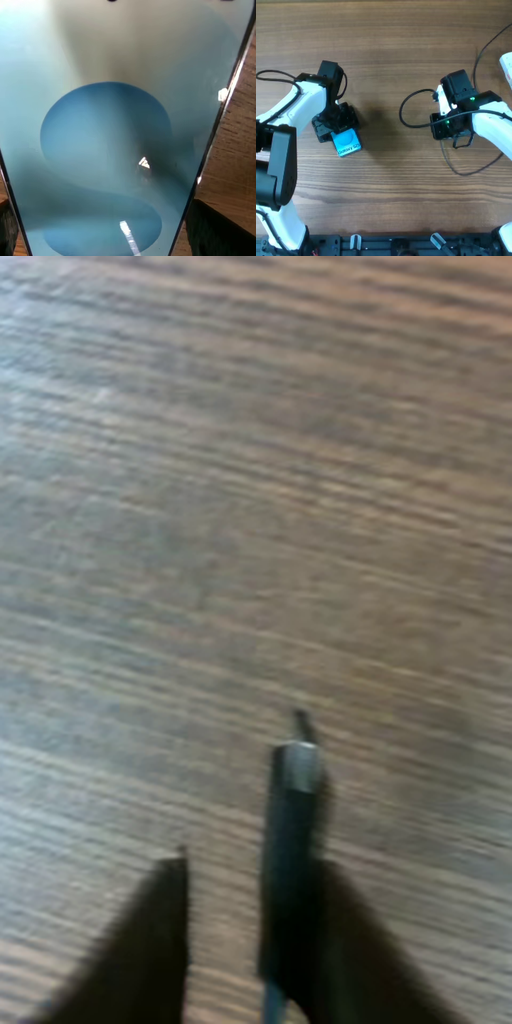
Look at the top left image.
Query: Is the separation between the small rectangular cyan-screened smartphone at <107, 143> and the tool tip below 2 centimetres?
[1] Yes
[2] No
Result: 2
